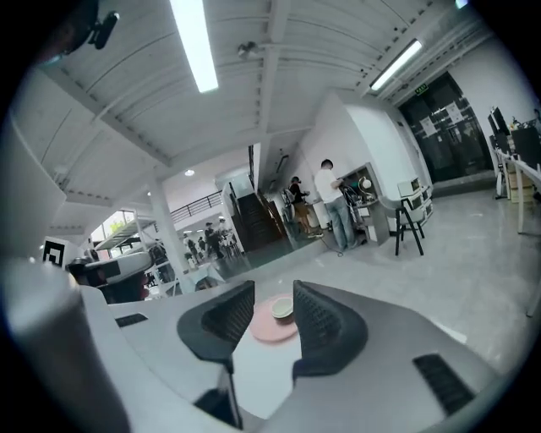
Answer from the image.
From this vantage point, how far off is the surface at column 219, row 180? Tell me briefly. Depth: 628 centimetres.
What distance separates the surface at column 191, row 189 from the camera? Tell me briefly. That's 593 centimetres.
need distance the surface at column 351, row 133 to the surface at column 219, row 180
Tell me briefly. The distance is about 616 centimetres.
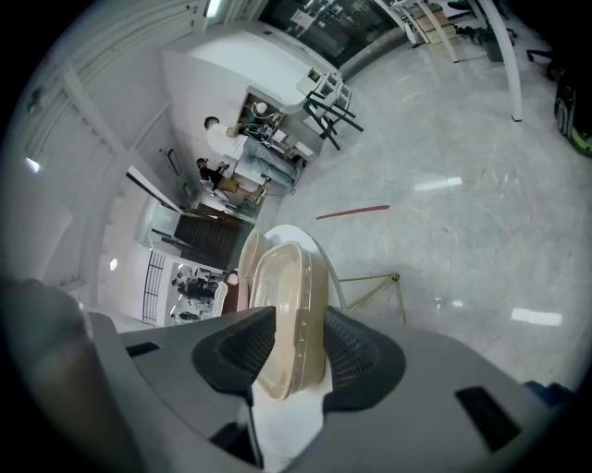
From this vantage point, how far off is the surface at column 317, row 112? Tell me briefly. Depth: 118 centimetres.
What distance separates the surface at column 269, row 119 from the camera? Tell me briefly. That's 157 centimetres.
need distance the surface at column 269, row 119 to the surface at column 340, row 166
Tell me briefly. The distance is about 125 centimetres.
